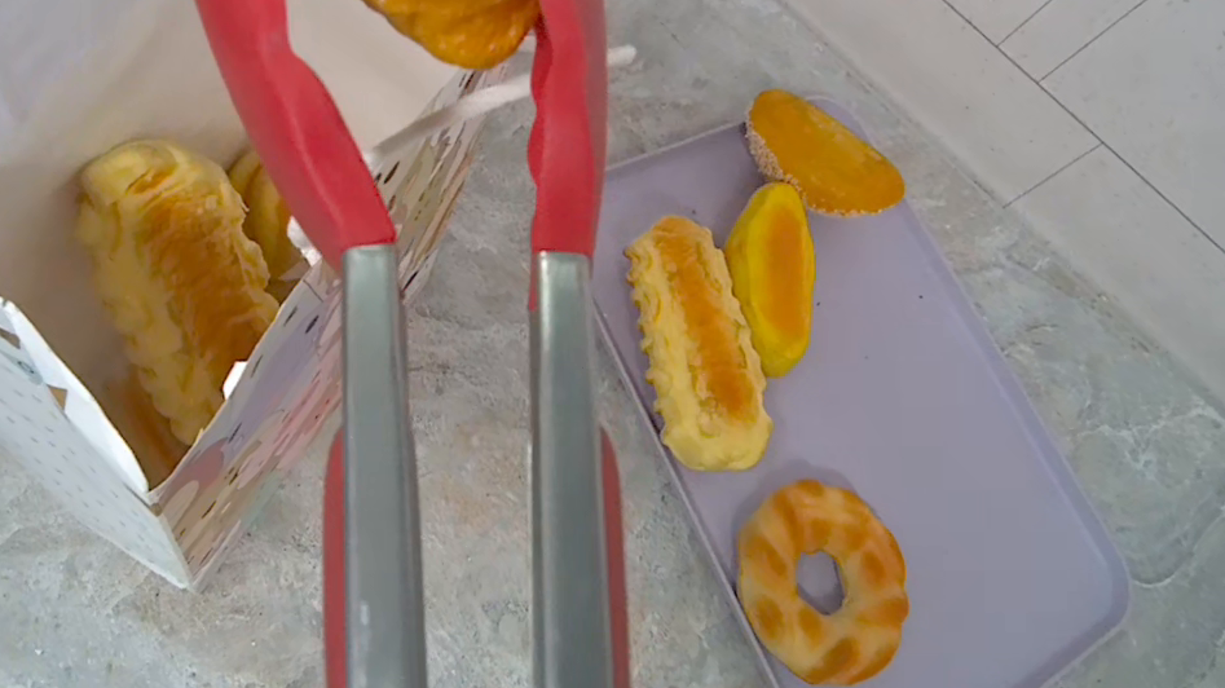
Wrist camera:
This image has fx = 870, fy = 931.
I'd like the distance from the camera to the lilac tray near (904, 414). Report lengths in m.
approx. 0.574 m
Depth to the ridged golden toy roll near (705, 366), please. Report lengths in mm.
approx. 500 mm
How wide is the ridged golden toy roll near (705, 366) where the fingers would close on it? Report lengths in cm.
approx. 6.2 cm
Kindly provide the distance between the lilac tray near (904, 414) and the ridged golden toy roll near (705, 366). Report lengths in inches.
approx. 6.7 in
